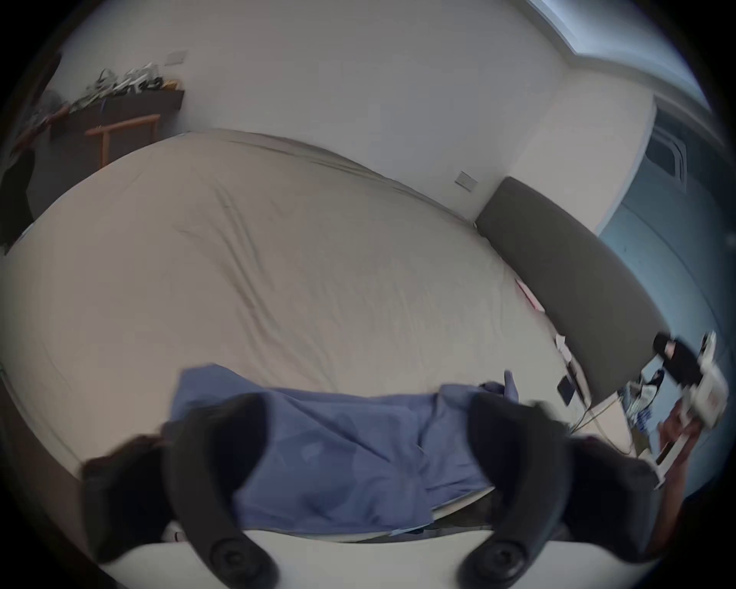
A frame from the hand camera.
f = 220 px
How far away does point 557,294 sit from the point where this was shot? About 84.9 cm
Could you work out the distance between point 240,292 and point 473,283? About 61.1 cm
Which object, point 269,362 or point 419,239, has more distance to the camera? Point 419,239
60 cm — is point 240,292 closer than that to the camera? Yes
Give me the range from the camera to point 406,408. About 22.9 cm
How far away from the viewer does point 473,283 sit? About 61.6 cm
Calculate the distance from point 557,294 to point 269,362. About 125.5 cm
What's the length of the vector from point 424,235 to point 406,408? About 61.4 cm
